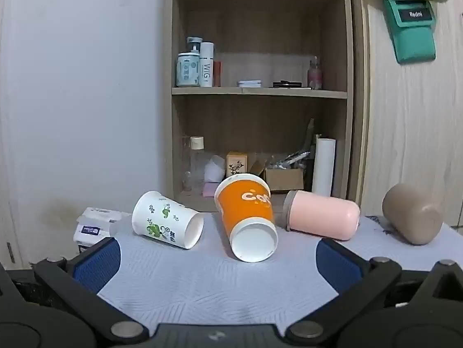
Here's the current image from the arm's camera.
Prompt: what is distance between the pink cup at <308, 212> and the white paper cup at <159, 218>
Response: about 226mm

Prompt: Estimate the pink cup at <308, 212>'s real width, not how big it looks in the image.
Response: about 61mm

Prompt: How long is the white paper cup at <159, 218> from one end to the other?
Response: about 104mm

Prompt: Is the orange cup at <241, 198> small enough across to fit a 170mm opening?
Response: yes

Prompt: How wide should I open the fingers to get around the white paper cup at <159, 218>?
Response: about 60mm

